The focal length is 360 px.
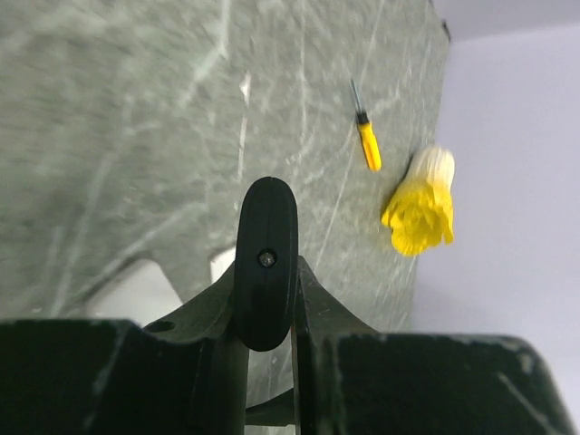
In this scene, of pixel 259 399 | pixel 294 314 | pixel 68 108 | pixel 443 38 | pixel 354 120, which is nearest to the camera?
pixel 294 314

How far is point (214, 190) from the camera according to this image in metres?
0.303

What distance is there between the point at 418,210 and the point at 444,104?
364 mm

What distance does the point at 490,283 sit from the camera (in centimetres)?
76.2

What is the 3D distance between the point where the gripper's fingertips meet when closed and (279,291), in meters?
0.059

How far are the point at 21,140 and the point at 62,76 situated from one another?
0.043 meters

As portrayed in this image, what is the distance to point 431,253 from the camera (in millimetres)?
832

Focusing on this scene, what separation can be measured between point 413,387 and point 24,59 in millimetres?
239

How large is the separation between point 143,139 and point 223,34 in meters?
0.114

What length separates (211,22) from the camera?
276mm

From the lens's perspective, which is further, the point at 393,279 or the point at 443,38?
the point at 443,38

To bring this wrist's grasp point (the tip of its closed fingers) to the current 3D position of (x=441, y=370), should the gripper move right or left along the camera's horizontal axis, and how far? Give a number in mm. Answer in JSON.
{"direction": "right", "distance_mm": 20}

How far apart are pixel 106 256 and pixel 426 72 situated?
0.671 metres

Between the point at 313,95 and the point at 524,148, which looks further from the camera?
the point at 524,148

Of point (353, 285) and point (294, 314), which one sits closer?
point (294, 314)

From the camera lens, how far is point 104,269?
0.236m

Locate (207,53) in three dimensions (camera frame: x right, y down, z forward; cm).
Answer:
(-6.4, -13.1, 27.8)

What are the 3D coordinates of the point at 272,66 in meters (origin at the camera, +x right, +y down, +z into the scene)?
(-0.016, -0.147, 0.338)

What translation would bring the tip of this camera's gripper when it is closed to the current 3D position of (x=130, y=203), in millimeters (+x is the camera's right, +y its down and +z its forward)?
(-103, -29, 95)

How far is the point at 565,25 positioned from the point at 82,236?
902mm

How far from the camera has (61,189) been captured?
0.208 metres

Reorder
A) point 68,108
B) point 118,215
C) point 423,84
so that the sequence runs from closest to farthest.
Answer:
1. point 68,108
2. point 118,215
3. point 423,84

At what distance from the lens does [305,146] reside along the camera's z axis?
40.0 cm

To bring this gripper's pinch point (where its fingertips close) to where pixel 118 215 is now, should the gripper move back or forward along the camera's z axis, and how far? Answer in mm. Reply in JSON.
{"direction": "forward", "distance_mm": 89}

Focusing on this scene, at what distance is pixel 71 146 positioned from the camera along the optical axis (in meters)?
0.209

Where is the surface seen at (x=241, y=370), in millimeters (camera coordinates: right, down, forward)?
(-12, 40, 93)

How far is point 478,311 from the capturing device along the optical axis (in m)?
0.777
